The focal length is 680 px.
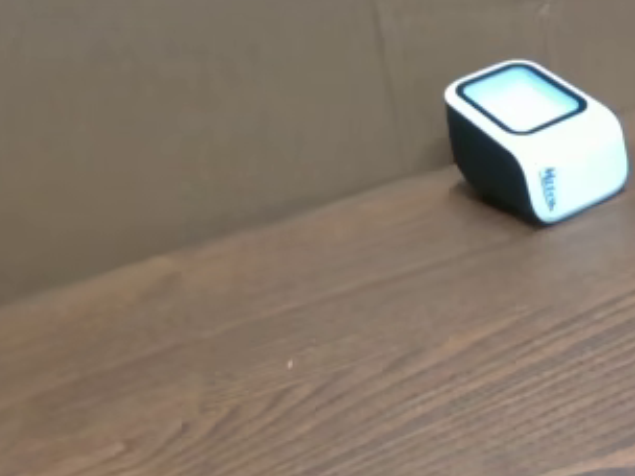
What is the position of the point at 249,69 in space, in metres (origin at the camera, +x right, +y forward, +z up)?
(-0.057, 0.579, 0.140)

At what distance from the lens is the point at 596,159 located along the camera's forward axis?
0.49 metres

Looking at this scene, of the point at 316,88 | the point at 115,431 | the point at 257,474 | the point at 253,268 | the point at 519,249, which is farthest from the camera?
the point at 316,88

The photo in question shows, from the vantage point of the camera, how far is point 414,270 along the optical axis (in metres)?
0.48

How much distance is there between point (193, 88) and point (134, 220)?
5.12 inches

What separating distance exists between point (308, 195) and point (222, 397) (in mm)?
267

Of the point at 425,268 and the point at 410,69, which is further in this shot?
the point at 410,69

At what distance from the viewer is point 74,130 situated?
0.58 meters

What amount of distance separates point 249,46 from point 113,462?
0.35 m

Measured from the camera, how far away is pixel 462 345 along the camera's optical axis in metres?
0.39

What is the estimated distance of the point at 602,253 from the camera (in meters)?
0.44

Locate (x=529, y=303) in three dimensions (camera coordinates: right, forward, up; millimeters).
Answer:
(130, 416, -41)

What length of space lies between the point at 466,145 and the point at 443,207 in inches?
2.27

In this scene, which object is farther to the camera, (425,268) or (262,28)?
(262,28)

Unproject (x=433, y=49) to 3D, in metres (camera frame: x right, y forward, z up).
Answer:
(0.100, 0.597, 0.162)

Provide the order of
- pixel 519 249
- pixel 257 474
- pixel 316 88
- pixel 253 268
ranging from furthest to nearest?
1. pixel 316 88
2. pixel 253 268
3. pixel 519 249
4. pixel 257 474

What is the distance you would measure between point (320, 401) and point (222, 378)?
0.08 meters

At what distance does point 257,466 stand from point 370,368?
91 mm

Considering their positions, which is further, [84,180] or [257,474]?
[84,180]

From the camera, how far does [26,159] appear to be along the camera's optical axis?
0.58m

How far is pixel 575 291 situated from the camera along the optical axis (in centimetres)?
41.4

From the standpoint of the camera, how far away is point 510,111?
1.655 feet

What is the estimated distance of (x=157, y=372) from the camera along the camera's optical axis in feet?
1.48
